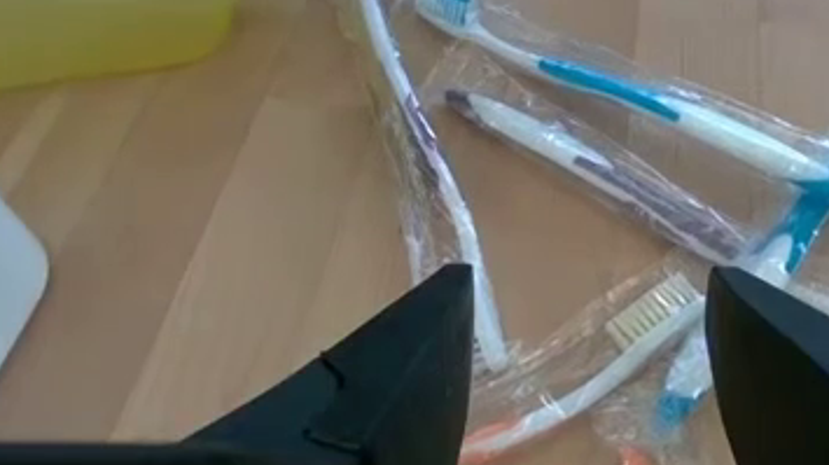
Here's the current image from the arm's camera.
<question>Give the two-axis move, ignoring depth, that centers the gripper on the yellow bin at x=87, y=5.</question>
<answer>left: 16.9 cm, then up: 1.7 cm</answer>
<question>In gripper-forward terms, how far away is the yellow bin from the tips?</question>
<answer>18.3 cm</answer>
